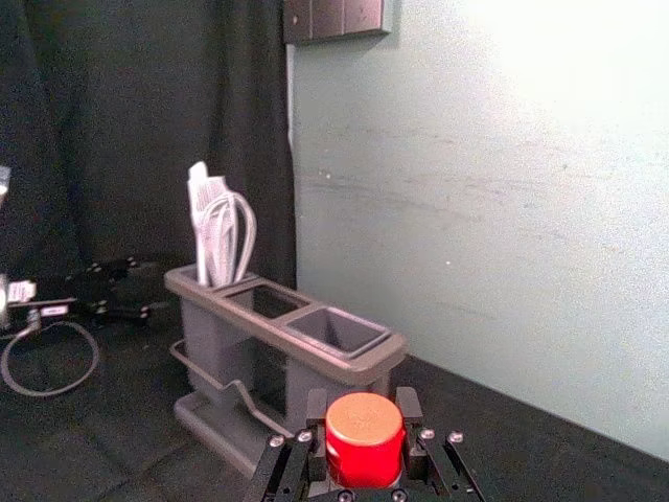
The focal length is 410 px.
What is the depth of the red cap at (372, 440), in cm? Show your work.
Real size ≈ 2.5 cm
Opposite edges: (325, 440), (404, 440)
Size in the image = 404 − 325 = 79 px
Distance from the camera = focal length × real size ÷ size in the image = 410 × 2.5 ÷ 79 = 13.0 cm
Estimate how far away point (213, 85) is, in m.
0.898
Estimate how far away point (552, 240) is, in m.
0.709
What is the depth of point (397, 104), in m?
0.838
